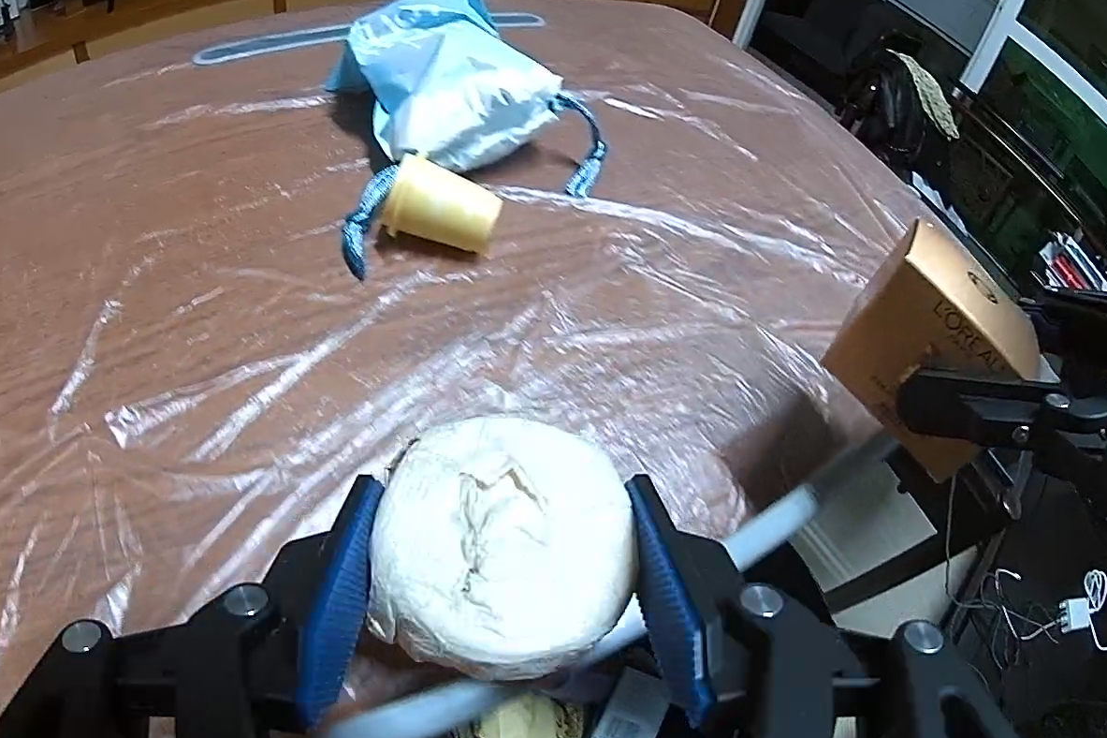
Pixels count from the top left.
[INFO] box pixel: x=937, y=344
[INFO] grey bar (x, y): x=423, y=717
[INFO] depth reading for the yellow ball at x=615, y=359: no yellow ball in view
[INFO] real length of the yellow paper cup: 41 mm
[INFO] table pixel: x=132, y=306
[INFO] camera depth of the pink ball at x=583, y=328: not found
